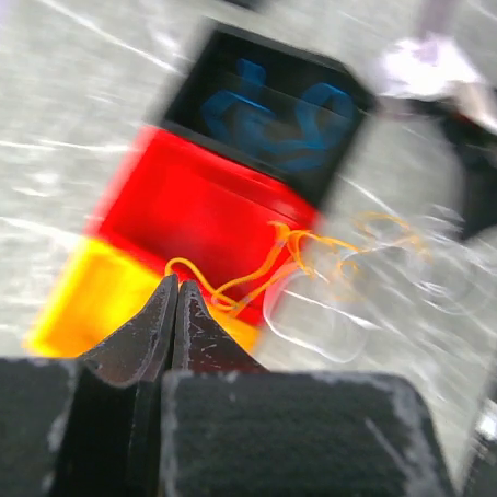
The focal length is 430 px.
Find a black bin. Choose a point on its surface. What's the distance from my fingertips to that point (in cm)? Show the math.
Where the fingertips would meet: pixel (181, 288), depth ≈ 14.9 cm
Black bin: pixel (277, 107), depth ≈ 46.1 cm
Forward = object depth - fingertip depth = 46.1 - 14.9 = 31.2 cm
Right of the fingertips ≈ 9.1 cm
Down from the fingertips ≈ -15.7 cm
Total distance = √(forward² + right² + down²) = √(31.2² + 9.1² + (-15.7)²) = 36.1 cm
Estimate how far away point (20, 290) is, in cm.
50.8
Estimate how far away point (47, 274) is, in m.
0.502
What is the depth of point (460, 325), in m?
0.381
